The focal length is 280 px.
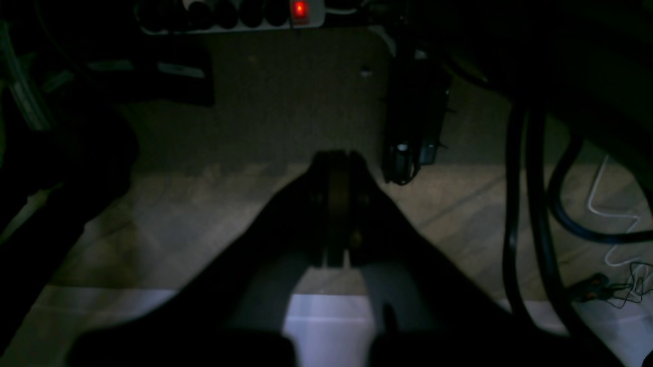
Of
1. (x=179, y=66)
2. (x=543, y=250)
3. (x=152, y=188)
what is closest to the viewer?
(x=543, y=250)

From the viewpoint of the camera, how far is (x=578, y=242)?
0.934 metres

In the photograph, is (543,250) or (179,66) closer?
(543,250)

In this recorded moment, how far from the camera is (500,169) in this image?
727 mm

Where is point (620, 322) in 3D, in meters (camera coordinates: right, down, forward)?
(1.095, 0.520, 1.027)

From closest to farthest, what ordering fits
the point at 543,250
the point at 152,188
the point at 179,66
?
the point at 543,250
the point at 179,66
the point at 152,188

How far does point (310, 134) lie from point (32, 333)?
124.2cm

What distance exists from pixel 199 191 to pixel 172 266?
407 mm

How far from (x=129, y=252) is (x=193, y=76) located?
74.9cm

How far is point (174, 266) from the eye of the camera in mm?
1010

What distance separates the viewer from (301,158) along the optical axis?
721mm

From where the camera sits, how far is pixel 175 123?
2.209 feet

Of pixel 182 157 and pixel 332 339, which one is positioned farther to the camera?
pixel 332 339

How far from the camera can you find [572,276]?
1.027 meters

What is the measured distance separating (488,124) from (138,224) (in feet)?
3.462

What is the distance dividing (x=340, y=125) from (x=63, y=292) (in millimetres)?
1259

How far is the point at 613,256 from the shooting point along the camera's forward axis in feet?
3.168

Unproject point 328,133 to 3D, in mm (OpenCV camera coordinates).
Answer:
(-8, -128, 677)

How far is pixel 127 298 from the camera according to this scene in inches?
41.00

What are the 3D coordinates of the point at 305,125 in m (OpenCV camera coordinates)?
(-0.063, -0.147, 0.666)

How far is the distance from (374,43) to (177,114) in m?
0.480

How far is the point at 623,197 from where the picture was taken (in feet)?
2.719

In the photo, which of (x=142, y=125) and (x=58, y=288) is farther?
(x=58, y=288)
